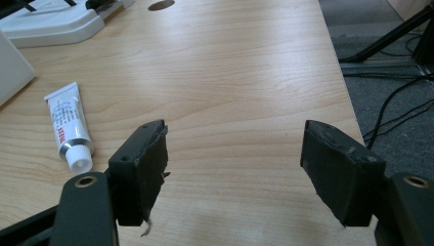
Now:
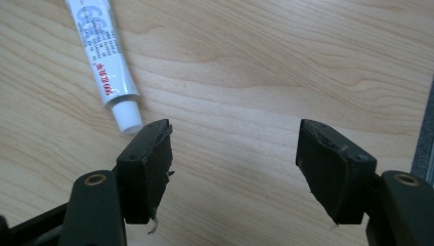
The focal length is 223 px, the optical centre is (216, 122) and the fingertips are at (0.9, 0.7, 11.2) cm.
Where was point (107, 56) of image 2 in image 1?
[67, 122]
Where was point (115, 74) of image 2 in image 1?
[70, 129]
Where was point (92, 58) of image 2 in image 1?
[56, 127]
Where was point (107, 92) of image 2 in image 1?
[62, 141]
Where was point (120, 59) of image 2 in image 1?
[77, 122]
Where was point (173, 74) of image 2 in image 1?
[124, 127]
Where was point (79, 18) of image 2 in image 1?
[53, 111]
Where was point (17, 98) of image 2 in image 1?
out of view
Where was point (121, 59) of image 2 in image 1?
[78, 120]
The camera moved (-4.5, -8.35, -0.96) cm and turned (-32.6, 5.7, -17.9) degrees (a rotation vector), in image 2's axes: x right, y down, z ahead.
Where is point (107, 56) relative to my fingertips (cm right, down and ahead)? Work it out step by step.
Same point in image 1: (67, 122)
Lens distortion: small
With the camera's turn undone = (67, 122) rotated by (32.6, -5.7, 17.9) degrees = (18, -101)
Shift in y = -101 - 56 = -157 px
Pixels from centre = -101 - 122 = -223 px
Depth = (focal length * move down - pixels from centre * move ahead) / shift = (223 * (-8.35) - (-223) * (-0.96)) / (-157) = (-1862.05 - 214.08) / (-157) = -2076.13 / (-157) = 13.2 cm
Right of the camera = (x - centre x) * depth / focal length = (107 - 216) * 13.2 / 223 = -6.5 cm
Down from the camera = (y - centre y) * depth / focal length = (56 - 122) * 13.2 / 223 = -3.9 cm
Offset = (right, down, depth) - fingertips = (-6.5, -3.9, 13.2) - (0.9, 0.7, 11.2) = (-7.4, -4.6, 2.0) cm
Between the fingers? no
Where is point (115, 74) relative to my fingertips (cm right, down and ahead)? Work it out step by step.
Same point in image 1: (70, 129)
Lens distortion: small
With the camera's turn undone = (70, 129) rotated by (32.6, -5.7, 17.9) degrees = (24, -87)
Shift in y = -87 - 74 = -161 px
Pixels from centre = -87 - 122 = -209 px
Depth = (focal length * move down - pixels from centre * move ahead) / shift = (223 * (-8.35) - (-209) * (-0.96)) / (-161) = (-1862.05 - 200.64) / (-161) = -2062.69 / (-161) = 12.8 cm
Right of the camera = (x - centre x) * depth / focal length = (115 - 216) * 12.8 / 223 = -5.8 cm
Down from the camera = (y - centre y) * depth / focal length = (74 - 122) * 12.8 / 223 = -2.8 cm
Offset = (right, down, depth) - fingertips = (-5.8, -2.8, 12.8) - (0.9, 0.7, 11.2) = (-6.7, -3.5, 1.6) cm
Between the fingers? no
